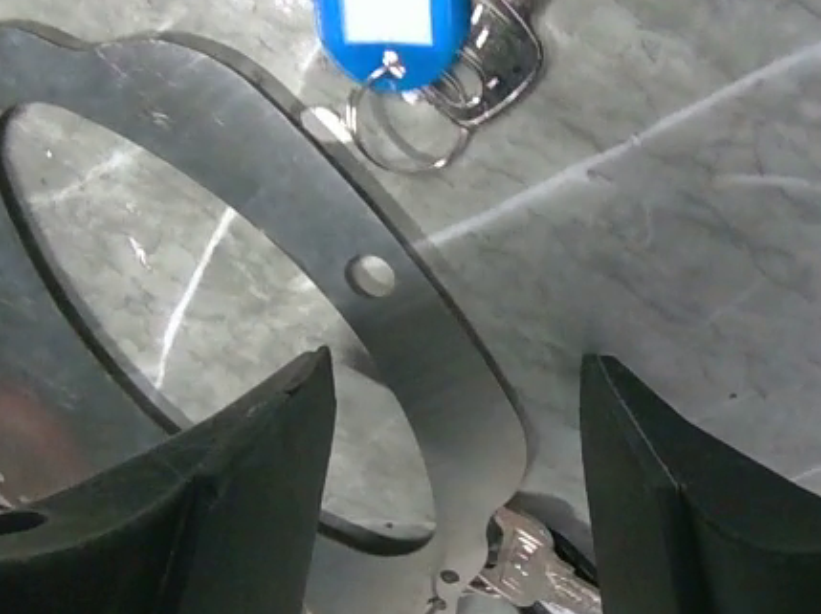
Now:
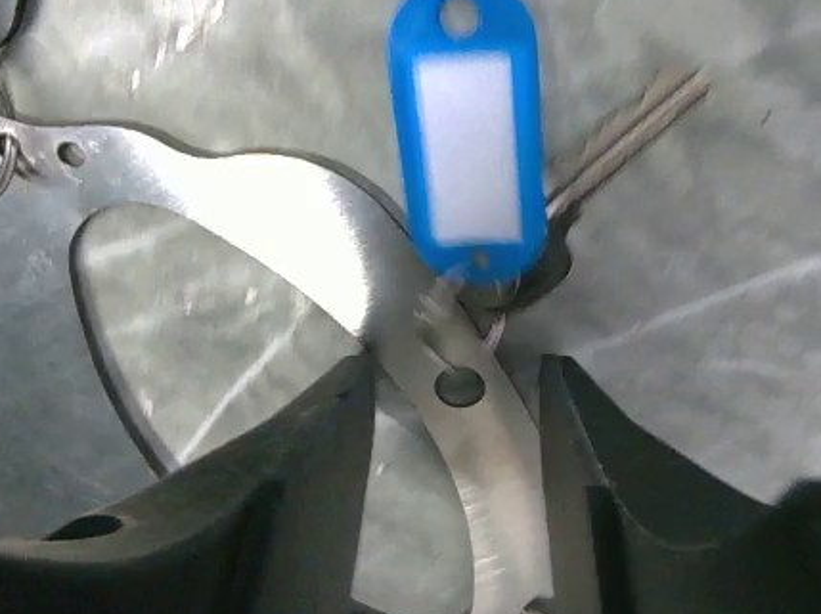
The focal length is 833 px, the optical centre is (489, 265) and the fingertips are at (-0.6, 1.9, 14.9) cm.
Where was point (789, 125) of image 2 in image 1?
out of view
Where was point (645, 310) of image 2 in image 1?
[641, 116]
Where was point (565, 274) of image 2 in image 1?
[538, 76]
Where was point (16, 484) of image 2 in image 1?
out of view
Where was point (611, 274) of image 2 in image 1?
[593, 72]
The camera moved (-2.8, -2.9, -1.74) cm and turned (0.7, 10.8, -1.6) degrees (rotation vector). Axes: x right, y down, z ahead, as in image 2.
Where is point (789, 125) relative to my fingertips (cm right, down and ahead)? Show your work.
In image 1: out of view, so can't triangulate
Depth ≈ 13.0 cm
Right of the camera = (x - centre x) * depth / focal length = (789 - 489) * 13.0 / 833 = 4.7 cm
Down from the camera = (y - centre y) * depth / focal length = (125 - 265) * 13.0 / 833 = -2.2 cm
Offset = (right, down, depth) - fingertips = (4.7, -2.2, 13.0) - (-0.6, 1.9, 14.9) = (5.3, -4.1, -1.9) cm
Would the fingertips close on that exact spot? no
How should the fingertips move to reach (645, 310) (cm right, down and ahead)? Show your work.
In image 1: (641, 116)
Lens distortion: small
Without the rotation = (641, 116) rotated by (-0.7, -10.8, 1.6) degrees = (486, 131)
Parallax in y = 131 - 310 = -179 px
Pixels from centre = 131 - 265 = -134 px
Depth = (focal length * move down - pixels from centre * move ahead) / parallax = (833 * (-2.9) - (-134) * (-1.74)) / (-179) = (-2415.7 - 233.16) / (-179) = -2648.86 / (-179) = 14.8 cm
Right of the camera = (x - centre x) * depth / focal length = (645 - 489) * 14.8 / 833 = 2.8 cm
Down from the camera = (y - centre y) * depth / focal length = (310 - 265) * 14.8 / 833 = 0.8 cm
Offset = (right, down, depth) - fingertips = (2.8, 0.8, 14.8) - (-0.6, 1.9, 14.9) = (3.4, -1.1, -0.1) cm
Would the fingertips close on that exact spot? maybe
